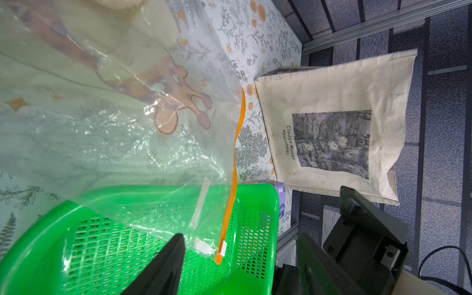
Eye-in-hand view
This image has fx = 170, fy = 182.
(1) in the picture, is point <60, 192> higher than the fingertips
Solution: yes
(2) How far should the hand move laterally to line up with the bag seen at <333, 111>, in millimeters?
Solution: right: 214 mm
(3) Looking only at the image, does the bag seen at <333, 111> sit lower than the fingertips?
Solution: no
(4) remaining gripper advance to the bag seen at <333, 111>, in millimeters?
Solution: roughly 305 mm
